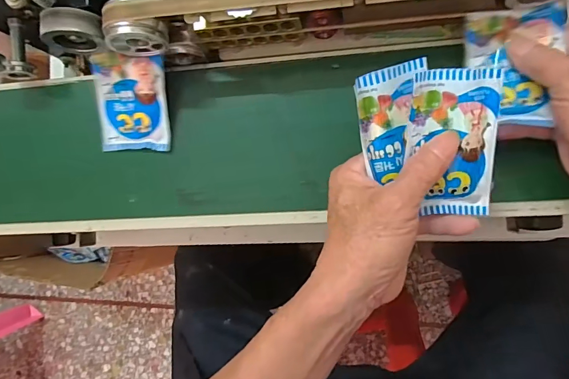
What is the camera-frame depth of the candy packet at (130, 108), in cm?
36.2
